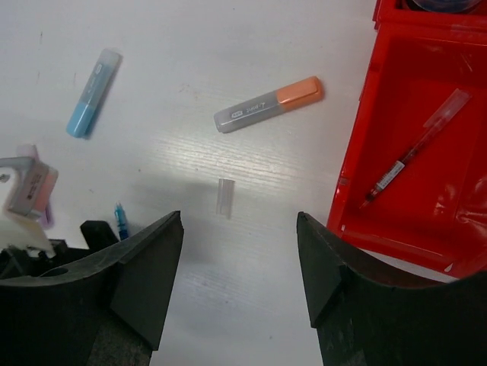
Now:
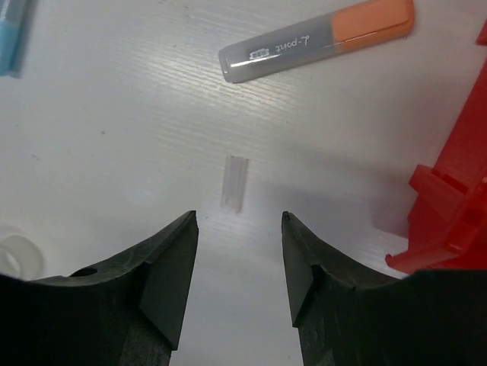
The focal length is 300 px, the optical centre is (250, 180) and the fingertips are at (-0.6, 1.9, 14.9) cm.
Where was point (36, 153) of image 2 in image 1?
[92, 188]
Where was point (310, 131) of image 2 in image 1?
[271, 159]
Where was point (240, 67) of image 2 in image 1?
[227, 124]
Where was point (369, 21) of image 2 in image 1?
[296, 92]
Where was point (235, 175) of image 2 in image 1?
[225, 192]
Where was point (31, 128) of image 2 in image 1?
[92, 171]
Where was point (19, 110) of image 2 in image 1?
[85, 160]
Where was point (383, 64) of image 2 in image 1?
[310, 116]
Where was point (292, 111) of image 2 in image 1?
[260, 148]
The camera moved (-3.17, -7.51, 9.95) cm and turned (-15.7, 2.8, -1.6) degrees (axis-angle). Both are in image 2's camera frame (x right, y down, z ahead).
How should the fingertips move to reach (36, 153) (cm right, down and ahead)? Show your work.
Same point in image 1: (92, 188)
Lens distortion: small
With the camera's turn undone = (92, 188) rotated by (15.7, -2.8, 1.6) degrees = (68, 98)
Shift in y = 98 - 153 = -55 px
Pixels from centre = 98 - 180 = -82 px
Depth = (focal length · move down - pixels from centre · move ahead) / shift = (300 · (-7.51) - (-82) · 9.95) / (-55) = (-2253 - (-815.9)) / (-55) = -1437.1 / (-55) = 26.1 cm
Right of the camera ≈ -18.9 cm
Down from the camera ≈ -2.4 cm
From the fingertips = (right, down, depth) - fingertips = (-18.9, -2.4, 26.1) - (-0.6, 1.9, 14.9) = (-18.3, -4.3, 11.2) cm
Between the fingers? no
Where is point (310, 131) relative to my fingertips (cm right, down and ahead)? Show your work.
Same point in image 1: (271, 159)
Lens distortion: small
With the camera's turn undone = (271, 159) rotated by (15.7, -2.8, 1.6) degrees = (259, 73)
Shift in y = 73 - 131 = -58 px
Pixels from centre = 73 - 180 = -107 px
Depth = (focal length · move down - pixels from centre · move ahead) / shift = (300 · (-7.51) - (-107) · 9.95) / (-58) = (-2253 - (-1064.65)) / (-58) = -1188.35 / (-58) = 20.5 cm
Right of the camera = (x - centre x) · depth / focal length = (310 - 250) · 20.5 / 300 = 4.1 cm
Down from the camera = (y - centre y) · depth / focal length = (131 - 180) · 20.5 / 300 = -3.3 cm
From the fingertips = (right, down, depth) - fingertips = (4.1, -3.3, 20.5) - (-0.6, 1.9, 14.9) = (4.7, -5.2, 5.6) cm
Between the fingers? no
